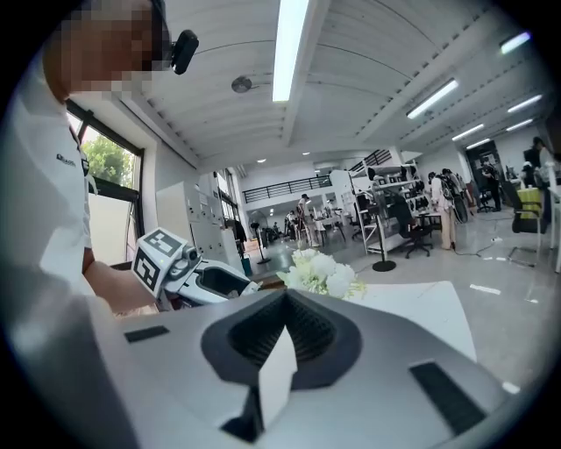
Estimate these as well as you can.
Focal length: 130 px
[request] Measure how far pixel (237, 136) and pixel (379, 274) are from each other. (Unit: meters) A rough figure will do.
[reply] 3.4
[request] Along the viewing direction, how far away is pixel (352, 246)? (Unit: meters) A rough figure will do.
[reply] 3.3
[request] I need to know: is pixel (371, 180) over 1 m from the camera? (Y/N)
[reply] Y.
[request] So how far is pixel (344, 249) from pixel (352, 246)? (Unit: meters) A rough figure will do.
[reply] 0.3
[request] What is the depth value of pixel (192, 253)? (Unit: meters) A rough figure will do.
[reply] 0.2
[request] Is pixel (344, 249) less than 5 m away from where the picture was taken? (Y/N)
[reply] Y.
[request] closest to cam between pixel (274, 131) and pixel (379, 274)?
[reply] pixel (379, 274)
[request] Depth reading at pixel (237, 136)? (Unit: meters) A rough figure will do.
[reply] 2.1
